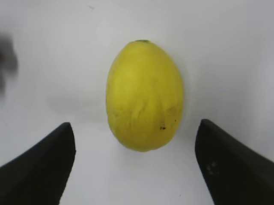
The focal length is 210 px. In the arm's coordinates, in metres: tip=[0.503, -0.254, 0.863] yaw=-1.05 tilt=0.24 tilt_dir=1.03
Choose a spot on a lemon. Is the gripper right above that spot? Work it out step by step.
Lemon: at (144, 96)
Going straight down, the gripper lands at: (136, 135)
Error right in the image ≈ 0.005 m
Error up in the image ≈ 0.024 m
Image right, in the arm's axes = (cos(yaw), sin(yaw)) = (cos(-1.05), sin(-1.05)) = (0.498, -0.867)
Image up, in the arm's axes = (-sin(yaw), cos(yaw)) = (0.867, 0.498)
Move = error right × image right + error up × image up = 0.005 × (0.498, -0.867) + 0.024 × (0.867, 0.498) = (0.023, 0.008) m
Goal = tip + move = (0.503, -0.254) + (0.023, 0.008) = (0.526, -0.246) m
Length of the move = √(0.023² + 0.008²) = 0.024 m
Lined up (within 0.02 m)? 0.024 ≥ 0.02, so no
